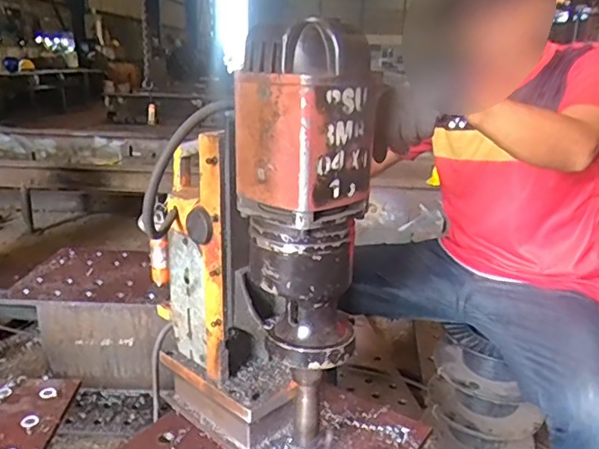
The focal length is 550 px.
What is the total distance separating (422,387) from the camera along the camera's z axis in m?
1.277

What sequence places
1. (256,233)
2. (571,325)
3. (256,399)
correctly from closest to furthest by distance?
(256,233) → (256,399) → (571,325)

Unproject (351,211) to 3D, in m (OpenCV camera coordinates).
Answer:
(0.065, -0.016, 0.683)

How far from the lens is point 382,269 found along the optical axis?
3.971 ft

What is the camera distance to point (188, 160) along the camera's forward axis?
0.907m

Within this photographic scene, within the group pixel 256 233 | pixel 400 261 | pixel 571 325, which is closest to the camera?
pixel 256 233

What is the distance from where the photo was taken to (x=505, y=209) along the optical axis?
111.9 centimetres

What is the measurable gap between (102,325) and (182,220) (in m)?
0.928

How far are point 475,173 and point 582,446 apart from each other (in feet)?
1.842

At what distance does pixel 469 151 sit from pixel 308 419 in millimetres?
760

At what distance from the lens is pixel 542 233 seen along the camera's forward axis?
3.585 feet

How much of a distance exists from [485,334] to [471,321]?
4.1 cm

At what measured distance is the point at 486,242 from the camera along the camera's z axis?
1167mm

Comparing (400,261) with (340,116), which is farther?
(400,261)

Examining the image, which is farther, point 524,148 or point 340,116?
point 524,148

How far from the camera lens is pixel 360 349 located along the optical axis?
51.29 inches

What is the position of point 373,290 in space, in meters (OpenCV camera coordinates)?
(0.166, 0.147, 1.227)

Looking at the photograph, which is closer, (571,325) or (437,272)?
(571,325)

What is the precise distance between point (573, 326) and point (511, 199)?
0.947ft

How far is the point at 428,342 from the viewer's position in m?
1.250

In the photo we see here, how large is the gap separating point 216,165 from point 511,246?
667 millimetres

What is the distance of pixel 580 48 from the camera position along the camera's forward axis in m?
1.058

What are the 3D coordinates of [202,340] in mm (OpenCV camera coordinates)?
(-155, 186, 877)
